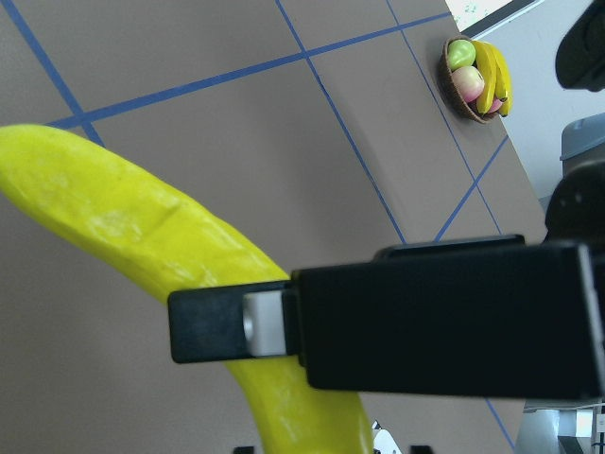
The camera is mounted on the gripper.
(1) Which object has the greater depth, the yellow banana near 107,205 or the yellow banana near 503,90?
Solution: the yellow banana near 503,90
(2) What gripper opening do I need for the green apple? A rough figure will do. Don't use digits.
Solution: sixty-eight millimetres
